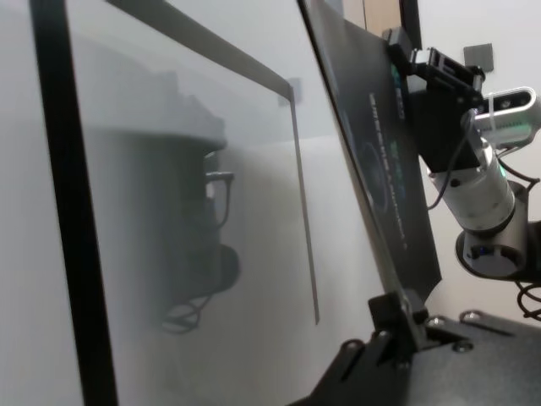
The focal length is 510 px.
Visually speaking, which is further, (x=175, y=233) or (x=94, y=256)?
(x=175, y=233)

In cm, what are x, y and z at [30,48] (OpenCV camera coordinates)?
(-7.6, -5.1, 15.9)

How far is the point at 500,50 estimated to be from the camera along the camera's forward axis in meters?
1.49

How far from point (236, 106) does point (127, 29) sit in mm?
112

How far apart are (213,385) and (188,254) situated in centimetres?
6.9

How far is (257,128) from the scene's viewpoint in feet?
1.15

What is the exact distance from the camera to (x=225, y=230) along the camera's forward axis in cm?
28.8

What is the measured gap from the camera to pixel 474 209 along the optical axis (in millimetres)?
571

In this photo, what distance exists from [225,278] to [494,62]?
4.798 ft

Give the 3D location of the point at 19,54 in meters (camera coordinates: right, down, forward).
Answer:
(-0.077, -0.047, 0.154)

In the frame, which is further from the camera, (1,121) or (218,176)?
(218,176)

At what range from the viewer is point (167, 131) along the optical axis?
0.24 meters

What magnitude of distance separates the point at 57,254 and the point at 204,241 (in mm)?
105

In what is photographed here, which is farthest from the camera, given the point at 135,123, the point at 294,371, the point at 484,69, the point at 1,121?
the point at 484,69

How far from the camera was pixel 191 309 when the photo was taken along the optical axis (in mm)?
243

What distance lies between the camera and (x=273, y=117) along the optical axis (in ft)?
1.27

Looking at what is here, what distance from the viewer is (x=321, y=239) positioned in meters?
0.50

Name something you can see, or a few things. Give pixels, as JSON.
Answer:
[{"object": "poster", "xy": [380, 169]}]
